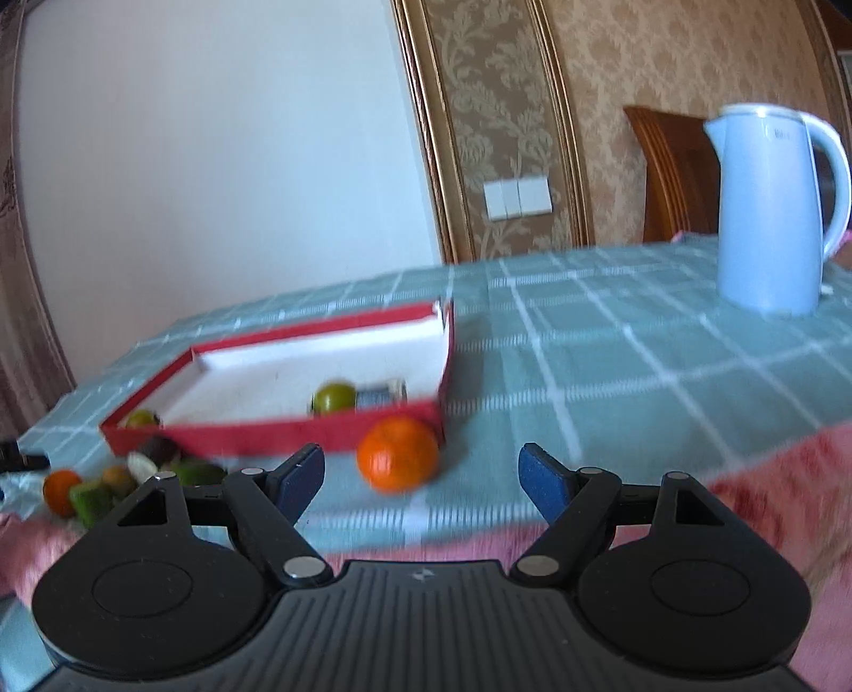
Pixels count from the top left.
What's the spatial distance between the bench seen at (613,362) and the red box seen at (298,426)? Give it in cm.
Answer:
Around 24.2cm.
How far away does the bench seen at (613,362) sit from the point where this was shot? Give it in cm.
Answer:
Around 29.7cm.
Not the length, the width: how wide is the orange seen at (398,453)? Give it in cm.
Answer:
Around 4.6cm.
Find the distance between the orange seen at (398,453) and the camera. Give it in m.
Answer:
Around 0.201m.
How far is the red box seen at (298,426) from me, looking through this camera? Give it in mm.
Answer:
Around 242mm.
